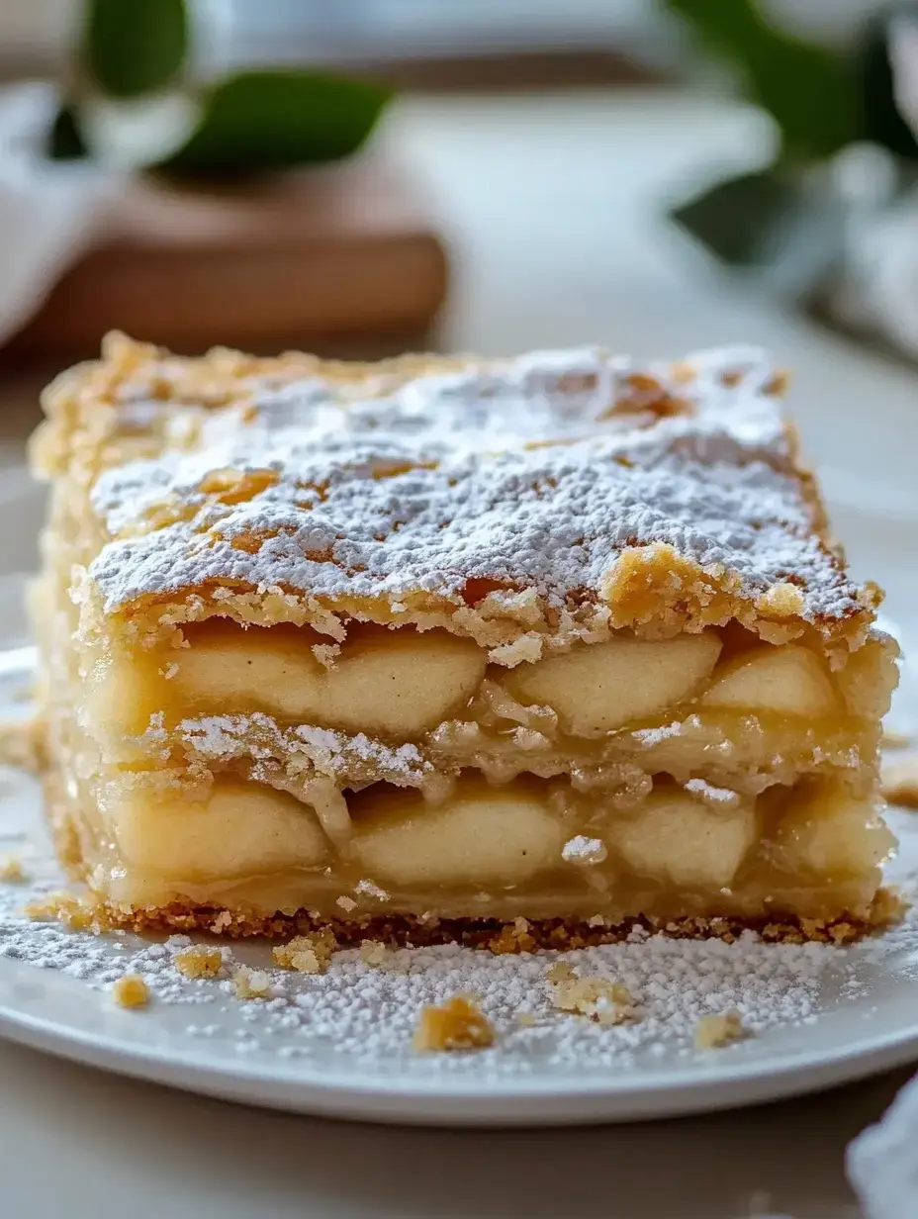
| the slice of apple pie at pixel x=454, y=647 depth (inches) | 10.4 |
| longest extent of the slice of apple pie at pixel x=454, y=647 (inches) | 3.6 |
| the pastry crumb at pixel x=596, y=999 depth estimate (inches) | 9.8 |
